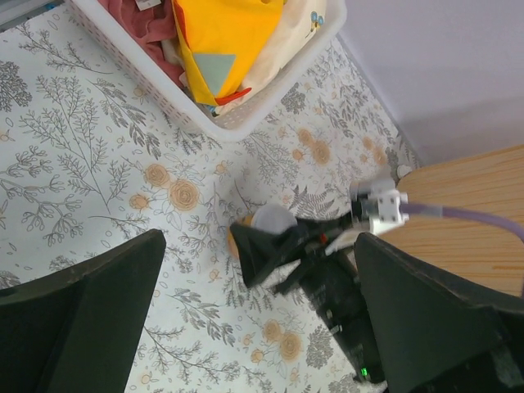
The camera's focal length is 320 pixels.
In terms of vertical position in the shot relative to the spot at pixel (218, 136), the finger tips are further down.
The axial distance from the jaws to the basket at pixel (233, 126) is 8.0 in.
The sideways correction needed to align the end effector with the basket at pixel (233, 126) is 1.1 in to the left.
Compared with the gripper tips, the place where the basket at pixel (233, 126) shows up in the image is higher.
